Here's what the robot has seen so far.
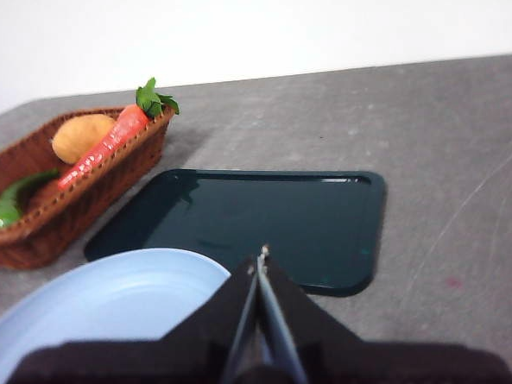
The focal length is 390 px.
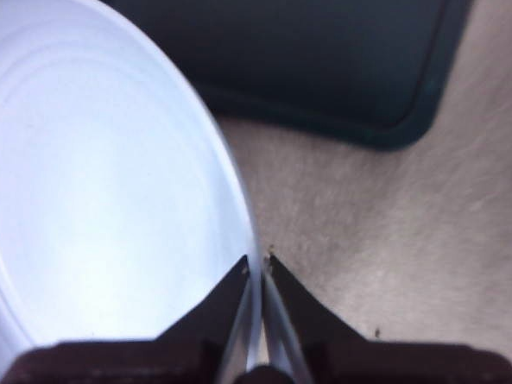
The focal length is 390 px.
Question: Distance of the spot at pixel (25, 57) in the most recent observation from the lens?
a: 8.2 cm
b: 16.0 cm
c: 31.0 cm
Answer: b

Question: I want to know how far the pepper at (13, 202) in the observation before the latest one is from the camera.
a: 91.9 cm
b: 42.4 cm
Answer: b

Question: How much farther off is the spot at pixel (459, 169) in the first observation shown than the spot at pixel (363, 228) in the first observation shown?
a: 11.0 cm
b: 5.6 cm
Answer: b

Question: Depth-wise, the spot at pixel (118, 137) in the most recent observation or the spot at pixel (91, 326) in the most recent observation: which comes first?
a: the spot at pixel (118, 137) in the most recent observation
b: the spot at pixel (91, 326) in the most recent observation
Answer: a

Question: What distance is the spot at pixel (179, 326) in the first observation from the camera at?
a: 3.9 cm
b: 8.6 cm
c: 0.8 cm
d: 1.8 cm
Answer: b

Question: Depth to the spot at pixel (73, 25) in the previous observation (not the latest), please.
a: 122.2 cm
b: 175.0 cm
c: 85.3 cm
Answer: c

